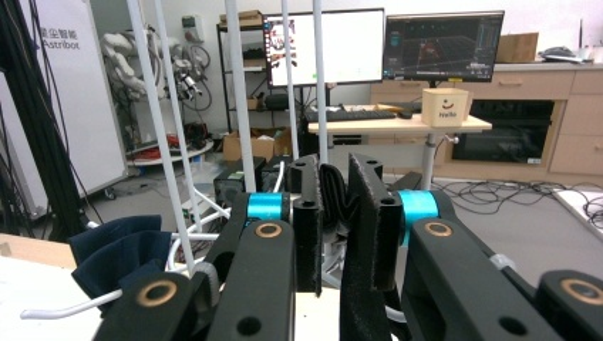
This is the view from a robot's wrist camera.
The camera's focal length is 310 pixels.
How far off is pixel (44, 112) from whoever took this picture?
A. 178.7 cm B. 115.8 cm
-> B
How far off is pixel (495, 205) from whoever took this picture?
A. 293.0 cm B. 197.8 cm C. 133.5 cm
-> B
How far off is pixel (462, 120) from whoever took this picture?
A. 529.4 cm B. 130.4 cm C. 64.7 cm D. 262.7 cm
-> B
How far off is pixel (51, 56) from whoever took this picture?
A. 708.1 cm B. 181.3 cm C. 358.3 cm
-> B
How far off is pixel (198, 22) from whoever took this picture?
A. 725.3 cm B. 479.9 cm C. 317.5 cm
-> C
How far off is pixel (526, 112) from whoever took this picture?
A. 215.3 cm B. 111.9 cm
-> A
